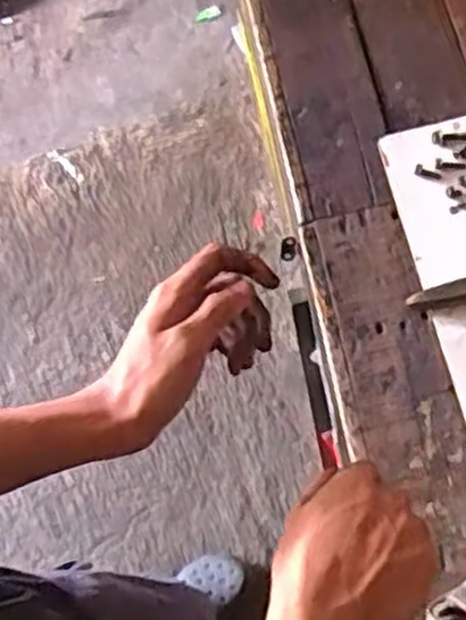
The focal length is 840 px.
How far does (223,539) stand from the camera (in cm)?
134.5

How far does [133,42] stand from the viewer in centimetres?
183.5

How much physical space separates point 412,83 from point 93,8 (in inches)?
47.80

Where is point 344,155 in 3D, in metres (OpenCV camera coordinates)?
(0.116, -0.159, 0.843)

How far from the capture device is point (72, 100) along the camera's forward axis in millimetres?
1813

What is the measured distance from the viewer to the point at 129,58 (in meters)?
1.828

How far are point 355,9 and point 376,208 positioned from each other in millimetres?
248

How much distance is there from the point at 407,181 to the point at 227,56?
3.331 feet

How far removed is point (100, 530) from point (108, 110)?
0.855 meters

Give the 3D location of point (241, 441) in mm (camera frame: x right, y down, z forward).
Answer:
(17, 218, 1407)

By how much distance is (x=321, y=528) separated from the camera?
466 millimetres

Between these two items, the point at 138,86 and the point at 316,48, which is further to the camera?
the point at 138,86

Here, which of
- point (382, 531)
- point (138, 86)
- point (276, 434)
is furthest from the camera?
point (138, 86)

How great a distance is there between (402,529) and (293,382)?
0.954 metres

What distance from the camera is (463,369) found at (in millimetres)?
731

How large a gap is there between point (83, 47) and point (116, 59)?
0.081m

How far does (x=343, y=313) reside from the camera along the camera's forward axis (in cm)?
77.8

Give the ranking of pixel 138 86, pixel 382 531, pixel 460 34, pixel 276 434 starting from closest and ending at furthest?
pixel 382 531, pixel 460 34, pixel 276 434, pixel 138 86

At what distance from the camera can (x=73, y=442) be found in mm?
486

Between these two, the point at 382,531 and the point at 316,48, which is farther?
the point at 316,48

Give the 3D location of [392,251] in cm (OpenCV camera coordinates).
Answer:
(15.3, -5.6, 78.6)

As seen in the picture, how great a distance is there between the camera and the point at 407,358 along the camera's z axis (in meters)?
0.750
